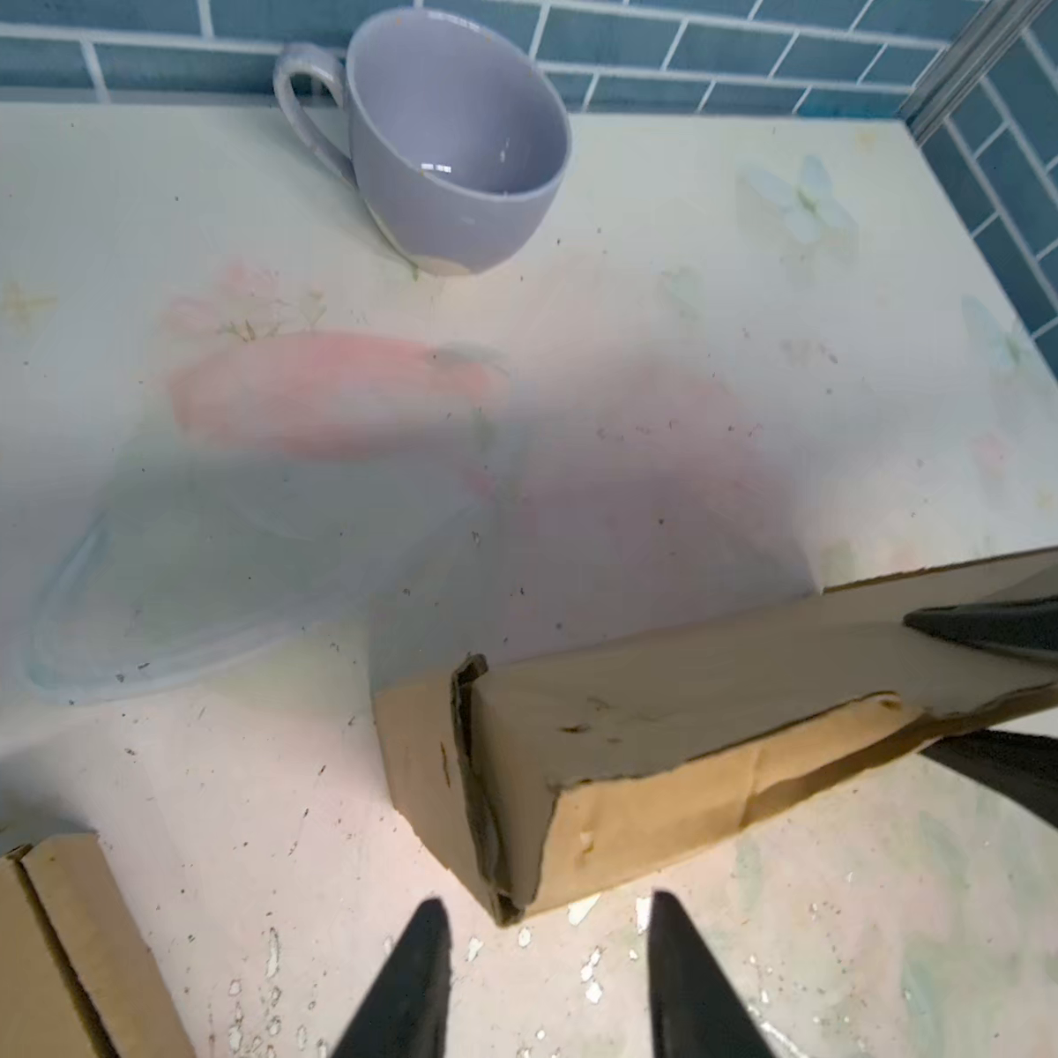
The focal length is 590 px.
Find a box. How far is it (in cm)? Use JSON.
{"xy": [11, 967], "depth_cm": 17.7}
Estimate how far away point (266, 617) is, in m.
0.28
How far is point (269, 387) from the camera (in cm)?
31.1
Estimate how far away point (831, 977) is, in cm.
31.6
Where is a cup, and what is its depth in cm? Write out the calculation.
Pixel: (410, 68)
Opposite edges: (355, 189), (516, 48)
Size in the image = sqrt((516 - 355)^2 + (189 - 48)^2) = 214 px
Real size: about 12.1 cm
Distance from the camera = focal length * real size / size in the image = 590 * 12.1 / 214 = 33.4 cm
